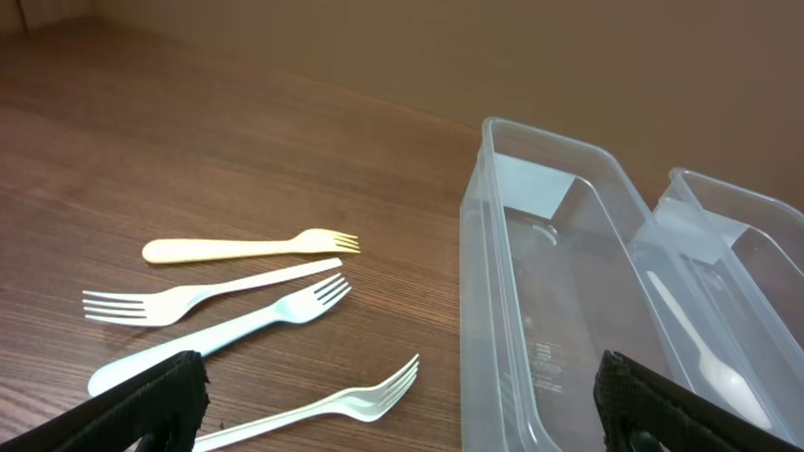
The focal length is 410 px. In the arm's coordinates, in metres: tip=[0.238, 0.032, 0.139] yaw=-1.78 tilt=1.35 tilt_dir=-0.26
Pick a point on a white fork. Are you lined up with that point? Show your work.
White fork: at (299, 306)
Going straight down, the gripper lands: below the image
Gap right in the image ~ -0.036 m
Gap up in the image ~ 0.134 m
Image right, in the arm's axes = (cos(yaw), sin(yaw)) = (cos(-1.78), sin(-1.78)) = (-0.208, -0.978)
Image up, in the arm's axes = (-sin(yaw), cos(yaw)) = (0.978, -0.208)
Move = gap right * image right + gap up * image up = -0.036 * (-0.208, -0.978) + 0.134 * (0.978, -0.208) = (0.139, 0.007) m
Target = tip + move = (0.238, 0.032) + (0.139, 0.007) = (0.377, 0.039) m
Length of the move = sqrt(0.139**2 + 0.007**2) = 0.139 m
Lined up (within 0.02 m)? 0.139 >= 0.02, so no
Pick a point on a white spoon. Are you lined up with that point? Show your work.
White spoon: at (721, 376)
Going straight down, the gripper lands: below the image
Gap right in the image ~ 0.219 m
Gap up in the image ~ 0.080 m
Image right, in the arm's axes = (cos(yaw), sin(yaw)) = (cos(-1.78), sin(-1.78)) = (-0.208, -0.978)
Image up, in the arm's axes = (-sin(yaw), cos(yaw)) = (0.978, -0.208)
Move = gap right * image right + gap up * image up = 0.219 * (-0.208, -0.978) + 0.080 * (0.978, -0.208) = (0.033, -0.231) m
Target = tip + move = (0.238, 0.032) + (0.033, -0.231) = (0.271, -0.199) m
Length of the move = sqrt(0.033**2 + (-0.231)**2) = 0.233 m
Lined up (within 0.02 m)? 0.233 >= 0.02, so no
